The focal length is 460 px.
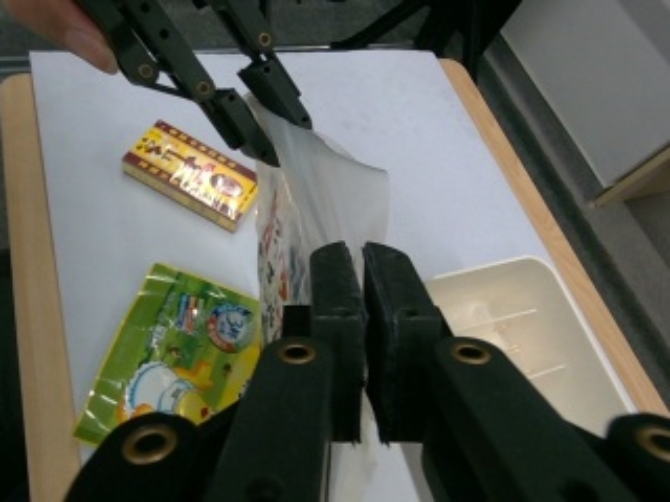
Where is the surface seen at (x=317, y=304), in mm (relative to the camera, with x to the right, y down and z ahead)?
(-3, 10, 82)

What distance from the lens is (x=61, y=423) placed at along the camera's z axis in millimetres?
327

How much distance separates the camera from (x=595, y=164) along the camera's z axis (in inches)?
58.56

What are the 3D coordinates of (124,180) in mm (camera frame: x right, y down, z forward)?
(-198, -66, 419)

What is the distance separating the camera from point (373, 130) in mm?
541

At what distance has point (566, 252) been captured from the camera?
562mm

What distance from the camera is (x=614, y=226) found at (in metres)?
1.51

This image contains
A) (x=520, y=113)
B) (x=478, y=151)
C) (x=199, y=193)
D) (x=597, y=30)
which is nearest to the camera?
(x=199, y=193)

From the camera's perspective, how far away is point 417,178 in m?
0.53

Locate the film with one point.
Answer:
[323, 199]

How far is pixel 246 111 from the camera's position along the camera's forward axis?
0.632ft

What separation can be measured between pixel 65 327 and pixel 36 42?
1251 mm

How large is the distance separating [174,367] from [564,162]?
1575mm

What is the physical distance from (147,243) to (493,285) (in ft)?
1.04

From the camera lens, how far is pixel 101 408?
0.32 meters

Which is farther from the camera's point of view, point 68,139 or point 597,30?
point 597,30

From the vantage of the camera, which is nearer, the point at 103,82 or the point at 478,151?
the point at 103,82

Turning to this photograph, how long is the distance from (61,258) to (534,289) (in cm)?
41.0
